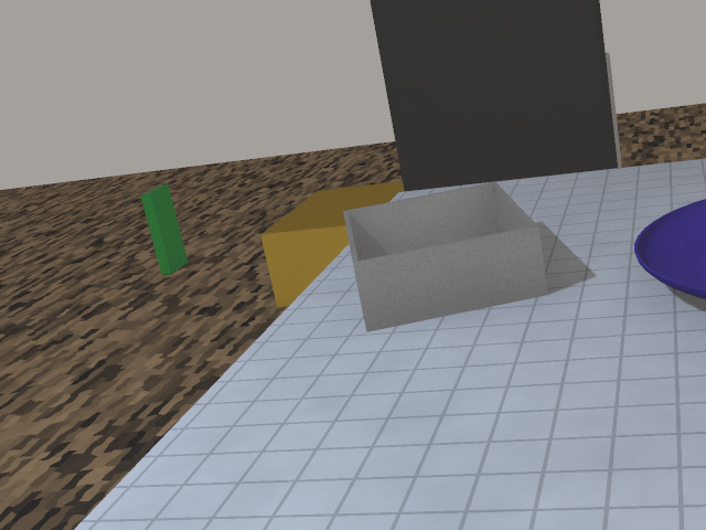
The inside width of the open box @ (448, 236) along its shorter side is 12 centimetres.
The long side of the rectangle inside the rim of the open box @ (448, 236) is 14 centimetres.
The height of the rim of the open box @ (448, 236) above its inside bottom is 5 centimetres.
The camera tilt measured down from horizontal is 16°.
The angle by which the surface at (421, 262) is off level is 90°.
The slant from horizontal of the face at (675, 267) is 20°.
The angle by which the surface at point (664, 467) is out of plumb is 90°.
